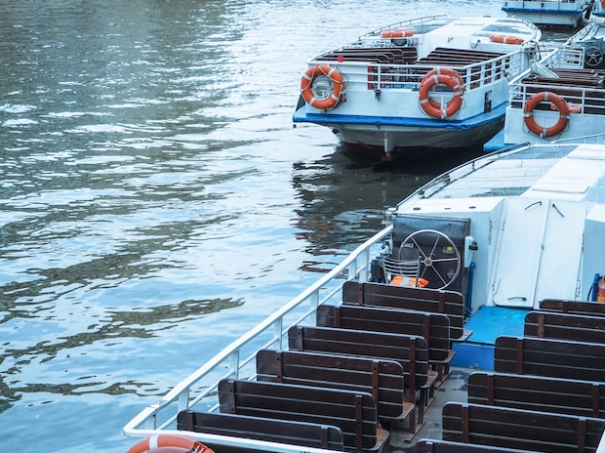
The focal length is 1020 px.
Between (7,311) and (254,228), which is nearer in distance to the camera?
(7,311)

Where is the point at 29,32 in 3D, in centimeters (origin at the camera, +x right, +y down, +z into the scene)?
(-1260, -895, 4707)

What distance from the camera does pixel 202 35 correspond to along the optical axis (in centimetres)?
4919

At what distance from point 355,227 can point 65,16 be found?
37.2 meters

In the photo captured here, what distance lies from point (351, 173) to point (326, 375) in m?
16.0

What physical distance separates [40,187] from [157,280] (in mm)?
6905

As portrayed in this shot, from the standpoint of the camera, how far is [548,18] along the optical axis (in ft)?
187

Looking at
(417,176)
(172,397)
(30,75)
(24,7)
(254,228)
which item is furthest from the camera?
(24,7)

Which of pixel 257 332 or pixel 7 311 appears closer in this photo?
pixel 257 332

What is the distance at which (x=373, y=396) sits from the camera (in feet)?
29.2

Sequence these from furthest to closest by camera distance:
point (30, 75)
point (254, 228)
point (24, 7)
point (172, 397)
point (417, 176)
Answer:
point (24, 7)
point (30, 75)
point (417, 176)
point (254, 228)
point (172, 397)

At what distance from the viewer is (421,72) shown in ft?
85.6

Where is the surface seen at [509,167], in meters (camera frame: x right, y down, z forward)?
(3.10, -0.88, 15.23)

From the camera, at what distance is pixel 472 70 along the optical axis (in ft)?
86.8

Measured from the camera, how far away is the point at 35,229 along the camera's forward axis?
2033 centimetres

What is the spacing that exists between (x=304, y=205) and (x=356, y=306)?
11.5m

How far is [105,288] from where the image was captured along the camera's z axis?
17.2 metres

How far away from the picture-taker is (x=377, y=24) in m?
52.6

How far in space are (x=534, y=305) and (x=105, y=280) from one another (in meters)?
7.81

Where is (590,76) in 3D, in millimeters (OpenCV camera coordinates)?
(7032, -3653, 24835)

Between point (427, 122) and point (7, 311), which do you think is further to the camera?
point (427, 122)

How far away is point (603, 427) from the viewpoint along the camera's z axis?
775 centimetres

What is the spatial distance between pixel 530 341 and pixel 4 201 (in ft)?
49.7
